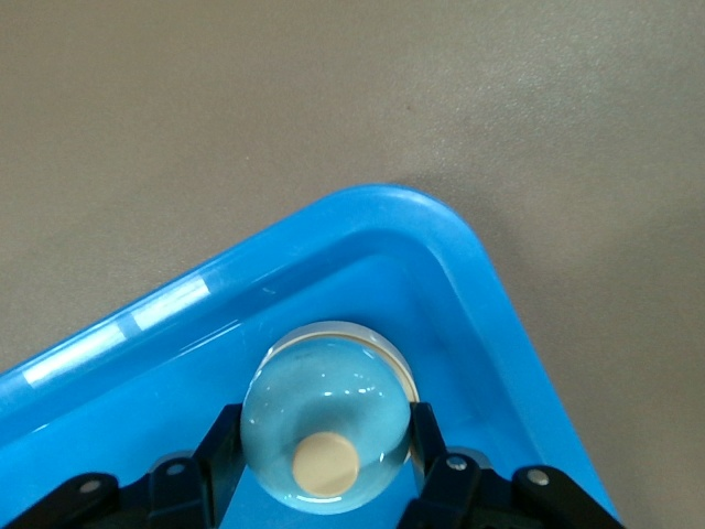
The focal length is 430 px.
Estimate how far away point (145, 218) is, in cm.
17.0
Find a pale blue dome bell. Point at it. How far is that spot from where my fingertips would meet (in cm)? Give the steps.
Where the fingertips would meet: at (326, 421), depth ≈ 16.4 cm
Pale blue dome bell: at (320, 397), depth ≈ 12.9 cm
Ahead = object depth - fingertip depth = 12.9 - 16.4 = -3.5 cm
Right of the fingertips ≈ 0.0 cm
Down from the fingertips ≈ -2.0 cm
Straight-line distance = √(ahead² + right² + down²) = √((-3.5)² + 0.0² + (-2.0)²) = 4.0 cm
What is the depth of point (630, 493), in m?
0.167
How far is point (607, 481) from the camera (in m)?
0.167
